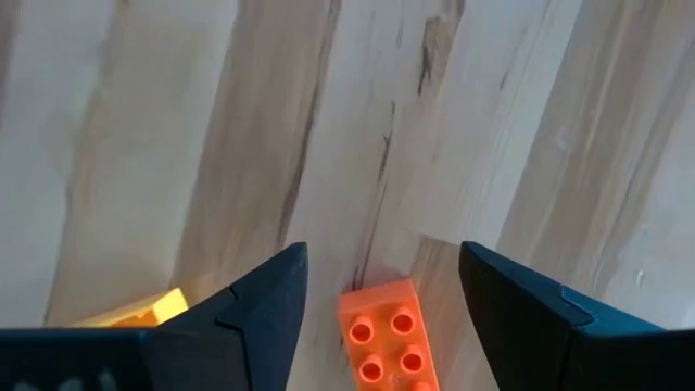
Give the along-axis distance from the fingertip plane to the orange brick seen at column 388, row 337. Use a full sentence.
=> The orange brick seen at column 388, row 337 lies ahead of the gripper tips, along the gripper axis, by 0.6cm.
need to line up on the orange brick seen at column 388, row 337, how much each way
Use a full sentence.
=> Relative to where the gripper currently aims, the orange brick seen at column 388, row 337 lies 0.2cm right and 3.8cm down.
